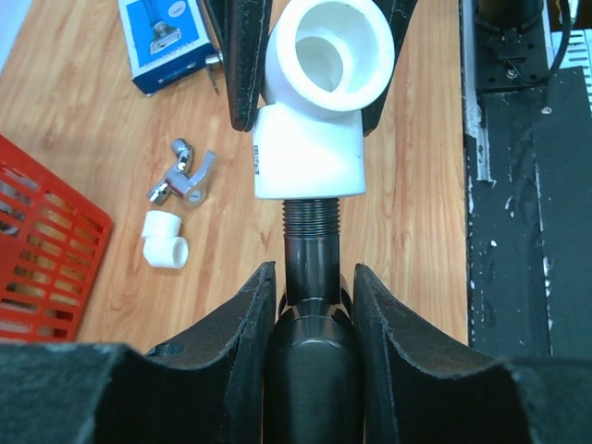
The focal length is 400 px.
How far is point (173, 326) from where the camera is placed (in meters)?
0.425

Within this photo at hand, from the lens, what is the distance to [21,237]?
14.56 inches

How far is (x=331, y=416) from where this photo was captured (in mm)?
101

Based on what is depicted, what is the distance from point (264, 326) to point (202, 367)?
5.6 centimetres

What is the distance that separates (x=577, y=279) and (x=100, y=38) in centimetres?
70.6

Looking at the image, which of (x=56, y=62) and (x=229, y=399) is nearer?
(x=229, y=399)

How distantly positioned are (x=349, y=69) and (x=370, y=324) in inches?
2.88

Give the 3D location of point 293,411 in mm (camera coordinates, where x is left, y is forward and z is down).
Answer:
(0, 102, 48)

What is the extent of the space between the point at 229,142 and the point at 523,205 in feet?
1.078

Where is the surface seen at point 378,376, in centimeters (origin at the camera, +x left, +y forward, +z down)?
(-2.0, 9.4, 3.7)

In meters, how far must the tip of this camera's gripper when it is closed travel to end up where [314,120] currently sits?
0.059

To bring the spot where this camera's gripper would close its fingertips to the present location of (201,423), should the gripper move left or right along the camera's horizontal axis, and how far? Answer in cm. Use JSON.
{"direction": "left", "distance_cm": 2.2}

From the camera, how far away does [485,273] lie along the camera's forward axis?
0.351m

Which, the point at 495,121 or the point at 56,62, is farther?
the point at 56,62

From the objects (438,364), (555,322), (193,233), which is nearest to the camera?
(438,364)

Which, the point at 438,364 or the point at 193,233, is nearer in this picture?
the point at 438,364

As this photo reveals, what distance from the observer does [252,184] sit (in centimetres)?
45.9

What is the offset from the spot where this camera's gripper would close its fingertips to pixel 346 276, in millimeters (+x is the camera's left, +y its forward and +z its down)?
(-42, 241, 34)

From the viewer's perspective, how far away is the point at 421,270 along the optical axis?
1.217ft

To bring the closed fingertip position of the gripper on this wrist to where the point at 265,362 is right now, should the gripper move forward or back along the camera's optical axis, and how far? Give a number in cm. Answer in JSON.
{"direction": "back", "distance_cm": 4.0}

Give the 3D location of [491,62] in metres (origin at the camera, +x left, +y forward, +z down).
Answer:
(-0.210, 0.416, -0.171)

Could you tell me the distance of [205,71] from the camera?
0.543 meters

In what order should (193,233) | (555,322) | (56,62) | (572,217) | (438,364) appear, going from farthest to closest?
1. (56,62)
2. (193,233)
3. (572,217)
4. (555,322)
5. (438,364)

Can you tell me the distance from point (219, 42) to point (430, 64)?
0.377 m

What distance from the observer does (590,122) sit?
1.205ft

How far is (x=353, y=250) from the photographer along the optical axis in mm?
397

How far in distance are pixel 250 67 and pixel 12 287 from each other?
0.376 meters
